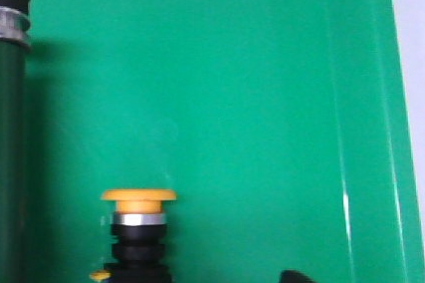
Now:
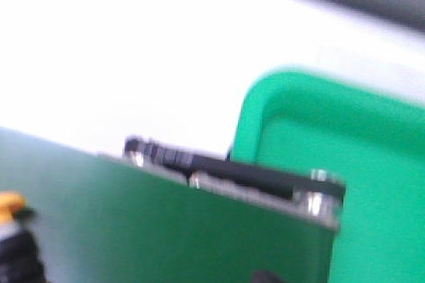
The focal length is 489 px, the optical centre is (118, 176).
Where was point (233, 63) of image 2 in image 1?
out of view
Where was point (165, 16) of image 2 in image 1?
out of view
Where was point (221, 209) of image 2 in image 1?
out of view
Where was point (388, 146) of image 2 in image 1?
out of view
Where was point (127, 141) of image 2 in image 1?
out of view
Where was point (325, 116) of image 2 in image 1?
out of view
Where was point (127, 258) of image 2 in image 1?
out of view
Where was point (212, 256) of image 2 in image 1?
out of view
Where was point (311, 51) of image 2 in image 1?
out of view
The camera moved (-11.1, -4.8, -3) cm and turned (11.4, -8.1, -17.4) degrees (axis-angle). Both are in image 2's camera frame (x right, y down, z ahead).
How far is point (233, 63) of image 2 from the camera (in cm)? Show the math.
Same point in image 1: out of view, so can't triangulate
Depth ≈ 35.0 cm
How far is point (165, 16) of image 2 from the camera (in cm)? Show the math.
Same point in image 1: out of view, so can't triangulate
Depth ≈ 35.5 cm
